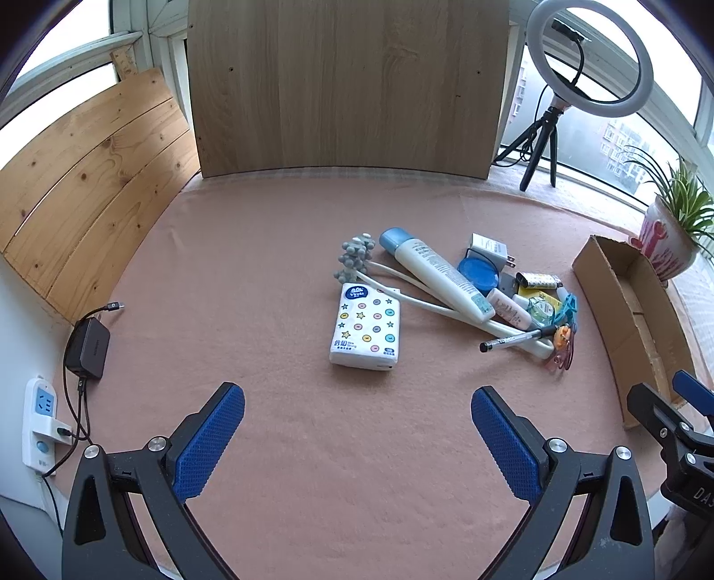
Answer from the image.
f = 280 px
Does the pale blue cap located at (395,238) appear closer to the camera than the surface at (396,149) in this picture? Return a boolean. true
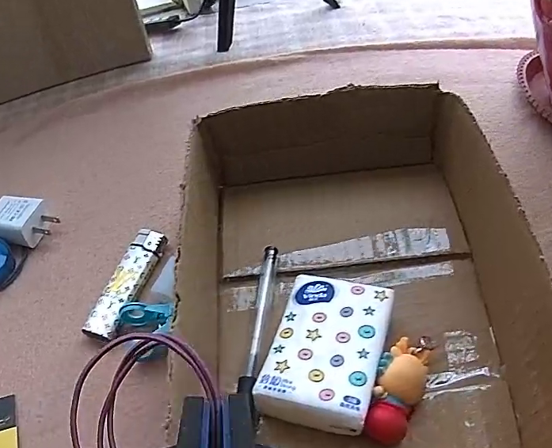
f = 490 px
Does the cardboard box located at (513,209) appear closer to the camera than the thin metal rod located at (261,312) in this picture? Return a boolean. true
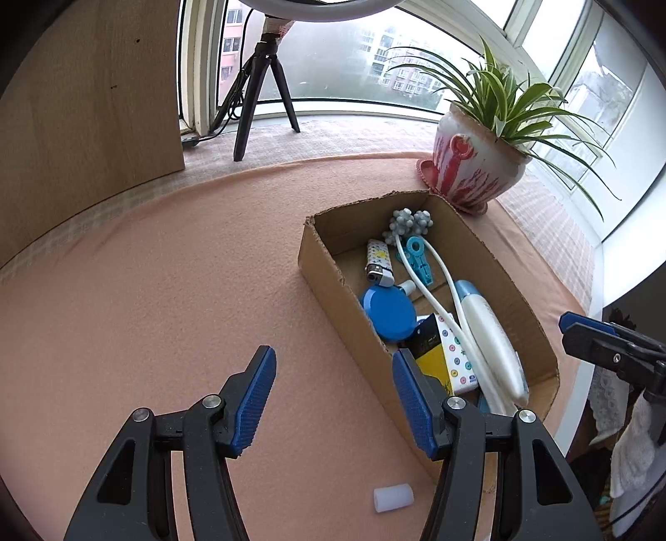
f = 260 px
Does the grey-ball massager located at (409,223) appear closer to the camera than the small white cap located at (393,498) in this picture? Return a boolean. false
